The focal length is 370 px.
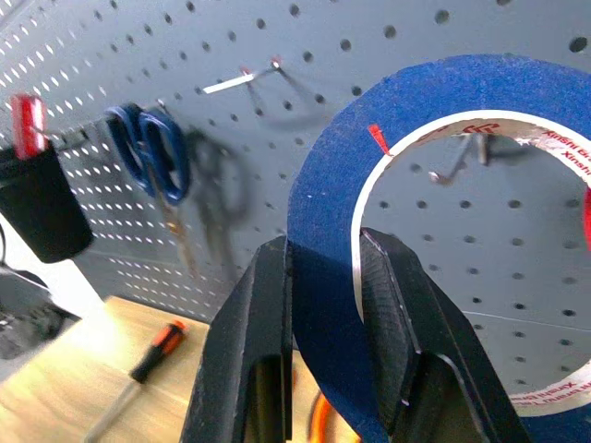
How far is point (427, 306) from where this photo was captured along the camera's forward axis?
68mm

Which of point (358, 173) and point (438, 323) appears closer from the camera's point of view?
point (438, 323)

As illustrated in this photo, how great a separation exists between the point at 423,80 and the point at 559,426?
0.095 meters

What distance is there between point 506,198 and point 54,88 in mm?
421

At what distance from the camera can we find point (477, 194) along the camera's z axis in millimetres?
205

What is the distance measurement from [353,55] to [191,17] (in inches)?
4.62

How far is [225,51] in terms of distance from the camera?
24.4cm

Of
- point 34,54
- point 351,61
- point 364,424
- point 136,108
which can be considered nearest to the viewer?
point 364,424

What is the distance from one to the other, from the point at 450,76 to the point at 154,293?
531mm

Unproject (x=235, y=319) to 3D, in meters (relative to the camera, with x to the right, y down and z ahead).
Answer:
(-0.011, 0.019, 0.070)

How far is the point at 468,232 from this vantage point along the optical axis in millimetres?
223

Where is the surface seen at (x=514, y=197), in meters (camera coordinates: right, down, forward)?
(0.120, -0.012, 0.195)

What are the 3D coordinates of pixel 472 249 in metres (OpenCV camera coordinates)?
(0.114, 0.019, 0.229)

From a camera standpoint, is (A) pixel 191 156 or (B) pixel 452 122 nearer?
(B) pixel 452 122

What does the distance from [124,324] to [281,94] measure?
44.4cm

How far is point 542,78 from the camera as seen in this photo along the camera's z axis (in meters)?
0.097

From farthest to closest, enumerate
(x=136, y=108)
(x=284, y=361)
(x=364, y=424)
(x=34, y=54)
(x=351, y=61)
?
1. (x=34, y=54)
2. (x=136, y=108)
3. (x=351, y=61)
4. (x=364, y=424)
5. (x=284, y=361)

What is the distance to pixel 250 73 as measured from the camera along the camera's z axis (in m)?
0.244

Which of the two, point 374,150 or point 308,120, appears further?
point 308,120

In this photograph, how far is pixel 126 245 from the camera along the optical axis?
1.615 ft

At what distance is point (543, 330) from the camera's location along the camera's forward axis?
235 mm

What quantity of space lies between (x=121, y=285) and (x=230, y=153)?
409mm

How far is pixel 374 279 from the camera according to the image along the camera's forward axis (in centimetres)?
8.6
